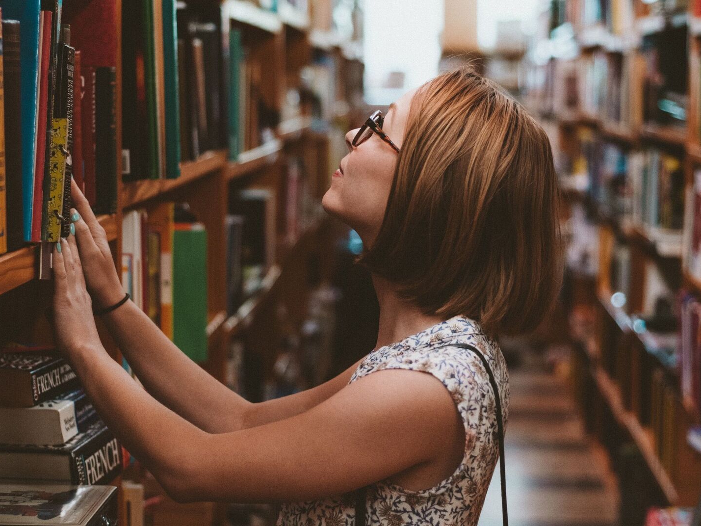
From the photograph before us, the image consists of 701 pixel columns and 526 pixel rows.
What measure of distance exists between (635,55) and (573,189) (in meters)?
1.98

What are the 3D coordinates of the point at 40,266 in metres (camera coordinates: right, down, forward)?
(-0.34, 0.00, 0.90)

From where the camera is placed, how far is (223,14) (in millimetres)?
1913

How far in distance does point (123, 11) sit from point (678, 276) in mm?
2721

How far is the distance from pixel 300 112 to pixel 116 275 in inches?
125

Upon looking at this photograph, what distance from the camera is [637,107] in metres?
3.41

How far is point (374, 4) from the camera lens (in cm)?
800

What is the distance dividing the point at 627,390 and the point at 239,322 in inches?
79.2

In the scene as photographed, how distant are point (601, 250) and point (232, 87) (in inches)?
111

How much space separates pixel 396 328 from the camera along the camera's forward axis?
116 cm

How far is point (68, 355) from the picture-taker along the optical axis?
96cm

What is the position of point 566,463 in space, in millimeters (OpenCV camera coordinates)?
(1071, 997, 4087)

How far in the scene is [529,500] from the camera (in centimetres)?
365

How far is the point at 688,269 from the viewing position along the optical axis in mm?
2526

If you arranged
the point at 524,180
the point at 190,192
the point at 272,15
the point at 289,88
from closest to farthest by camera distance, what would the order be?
the point at 524,180 → the point at 190,192 → the point at 272,15 → the point at 289,88

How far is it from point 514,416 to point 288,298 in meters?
1.50

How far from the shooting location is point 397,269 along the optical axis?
1.13m

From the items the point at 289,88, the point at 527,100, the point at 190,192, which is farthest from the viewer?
the point at 527,100

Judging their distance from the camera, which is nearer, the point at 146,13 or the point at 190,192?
the point at 146,13

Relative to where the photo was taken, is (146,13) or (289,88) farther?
(289,88)

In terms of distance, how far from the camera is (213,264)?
2047 mm

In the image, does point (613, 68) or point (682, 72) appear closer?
point (682, 72)

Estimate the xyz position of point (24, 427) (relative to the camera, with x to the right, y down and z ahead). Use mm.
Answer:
(-389, 196, 989)
